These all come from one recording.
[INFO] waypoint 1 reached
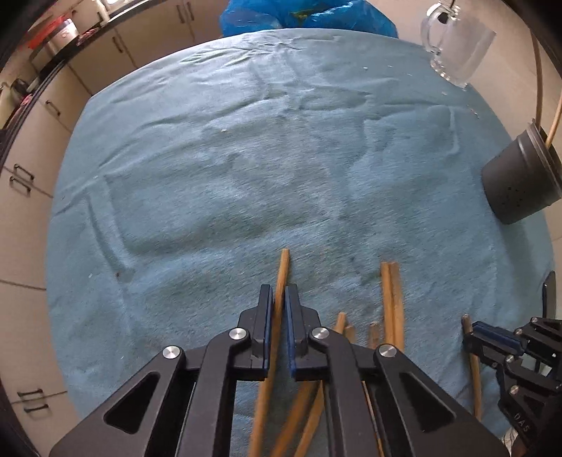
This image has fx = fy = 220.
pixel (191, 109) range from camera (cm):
17.1
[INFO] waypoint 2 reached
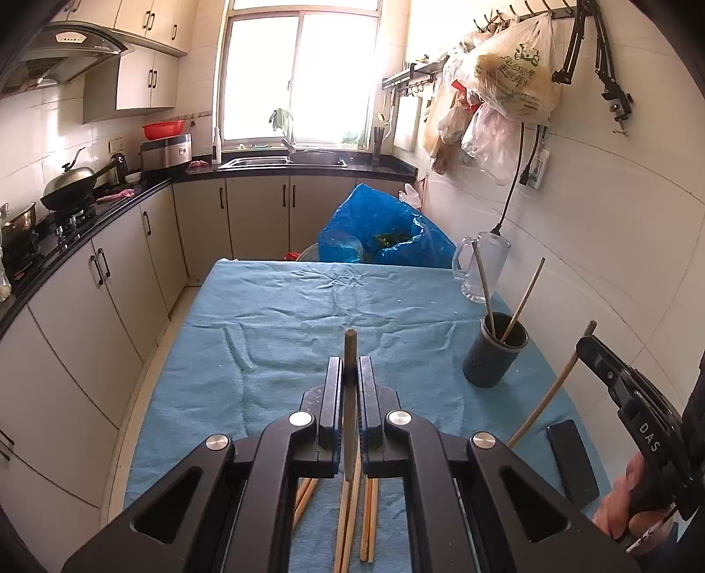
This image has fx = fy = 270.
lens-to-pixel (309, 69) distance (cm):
143.9
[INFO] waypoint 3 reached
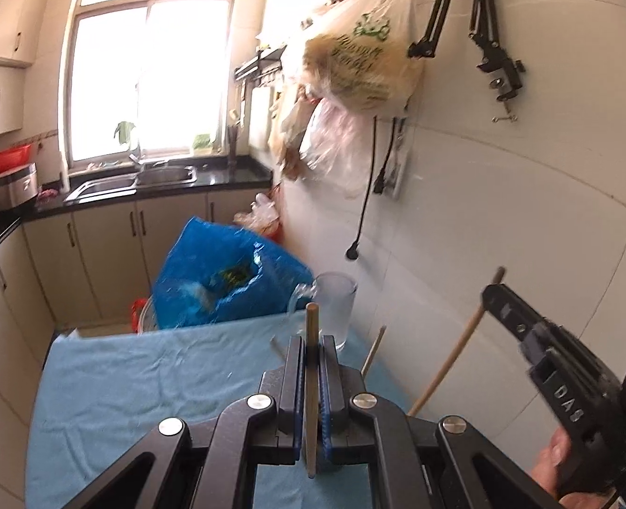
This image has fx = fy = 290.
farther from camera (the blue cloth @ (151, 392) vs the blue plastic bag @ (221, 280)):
blue plastic bag
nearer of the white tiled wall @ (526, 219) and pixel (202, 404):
white tiled wall @ (526, 219)
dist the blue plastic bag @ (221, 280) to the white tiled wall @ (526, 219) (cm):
80.2
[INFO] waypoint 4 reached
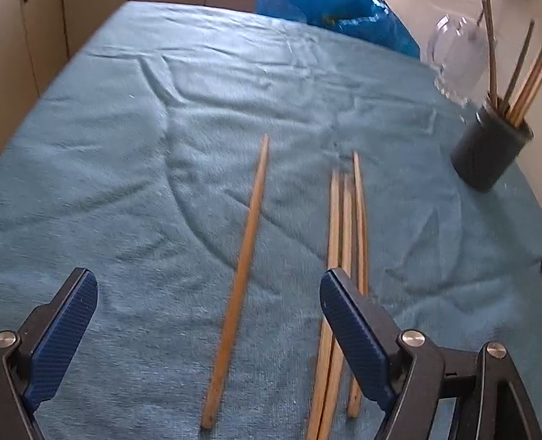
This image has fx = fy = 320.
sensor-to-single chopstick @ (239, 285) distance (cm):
20.2
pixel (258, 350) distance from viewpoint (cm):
18.0
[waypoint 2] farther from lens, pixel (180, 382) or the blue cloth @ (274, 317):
blue cloth @ (274, 317)
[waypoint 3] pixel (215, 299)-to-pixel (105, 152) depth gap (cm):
67.3
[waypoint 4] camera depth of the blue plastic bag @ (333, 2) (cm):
71.6
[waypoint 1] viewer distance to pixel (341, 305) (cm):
12.5
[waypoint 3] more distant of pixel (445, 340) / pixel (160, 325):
pixel (160, 325)
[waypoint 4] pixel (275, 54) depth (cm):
41.1
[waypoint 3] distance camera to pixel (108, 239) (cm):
119.6
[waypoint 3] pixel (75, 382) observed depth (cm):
36.8
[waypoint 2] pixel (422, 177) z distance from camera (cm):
134.2
